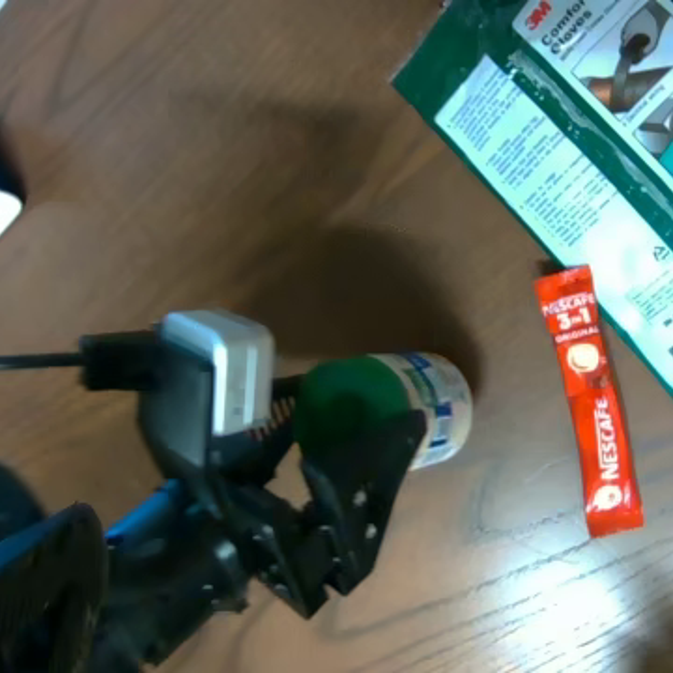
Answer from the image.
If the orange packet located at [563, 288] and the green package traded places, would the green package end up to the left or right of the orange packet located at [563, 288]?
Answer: Left.
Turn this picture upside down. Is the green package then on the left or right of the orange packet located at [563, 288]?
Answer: Left.
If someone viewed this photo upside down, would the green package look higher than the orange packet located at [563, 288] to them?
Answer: No.
